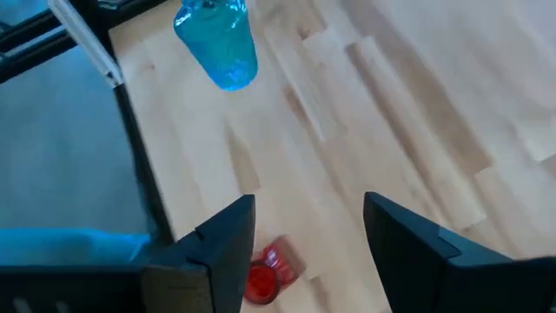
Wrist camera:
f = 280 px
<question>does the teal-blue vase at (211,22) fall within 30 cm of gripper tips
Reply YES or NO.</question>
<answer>YES</answer>
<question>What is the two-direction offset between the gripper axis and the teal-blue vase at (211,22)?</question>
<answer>7.4 cm left, then 7.9 cm up</answer>
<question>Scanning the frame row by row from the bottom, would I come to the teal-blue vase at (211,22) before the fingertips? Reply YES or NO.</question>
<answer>NO</answer>
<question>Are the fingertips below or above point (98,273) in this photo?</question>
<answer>above</answer>
